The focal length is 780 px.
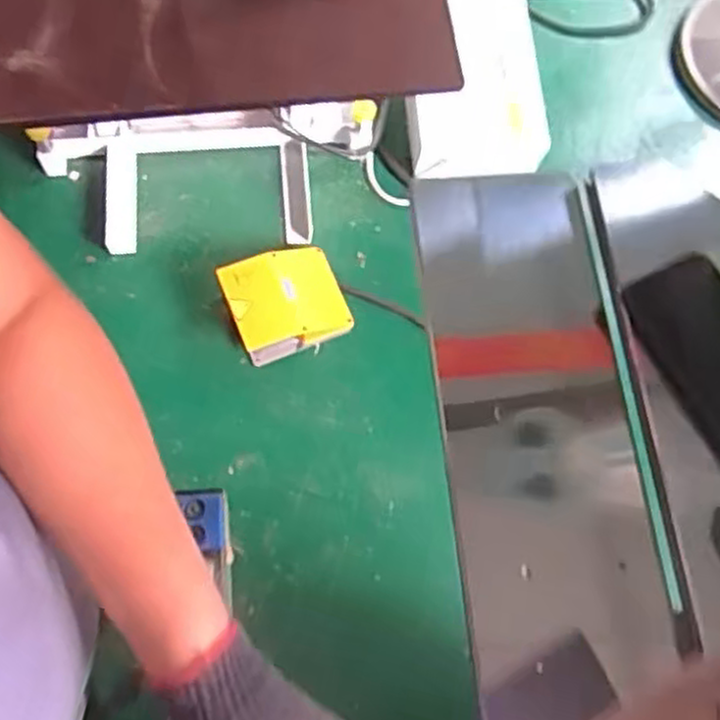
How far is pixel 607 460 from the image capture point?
2.747 m

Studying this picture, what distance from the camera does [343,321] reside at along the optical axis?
149.1 centimetres

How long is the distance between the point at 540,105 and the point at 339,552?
958mm

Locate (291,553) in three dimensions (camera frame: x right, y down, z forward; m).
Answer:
(-0.128, 0.346, 1.428)

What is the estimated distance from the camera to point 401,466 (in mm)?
1473

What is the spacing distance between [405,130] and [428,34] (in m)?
0.814

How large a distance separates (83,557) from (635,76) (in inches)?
69.30

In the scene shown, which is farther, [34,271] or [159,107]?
[159,107]

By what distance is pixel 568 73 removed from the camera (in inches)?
72.42

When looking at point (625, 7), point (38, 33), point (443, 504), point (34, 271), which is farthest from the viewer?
point (625, 7)

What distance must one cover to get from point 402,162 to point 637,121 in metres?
0.598

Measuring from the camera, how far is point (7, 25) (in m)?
0.786

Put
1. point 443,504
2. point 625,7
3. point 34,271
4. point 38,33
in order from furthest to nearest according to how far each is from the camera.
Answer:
1. point 625,7
2. point 443,504
3. point 38,33
4. point 34,271

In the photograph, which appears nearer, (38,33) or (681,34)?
(38,33)

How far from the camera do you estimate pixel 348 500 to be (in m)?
1.453

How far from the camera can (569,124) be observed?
1.922 m

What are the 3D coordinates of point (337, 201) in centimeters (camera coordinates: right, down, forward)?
(-5.0, -33.3, 160.9)

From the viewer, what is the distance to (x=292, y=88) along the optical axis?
810 mm

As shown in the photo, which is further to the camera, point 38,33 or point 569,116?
point 569,116

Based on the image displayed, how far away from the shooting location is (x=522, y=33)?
164.0 centimetres

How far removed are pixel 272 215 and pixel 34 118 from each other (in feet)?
2.739

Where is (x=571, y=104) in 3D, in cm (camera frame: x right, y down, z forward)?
(50.3, -61.9, 189.3)

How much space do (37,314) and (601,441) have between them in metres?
2.534
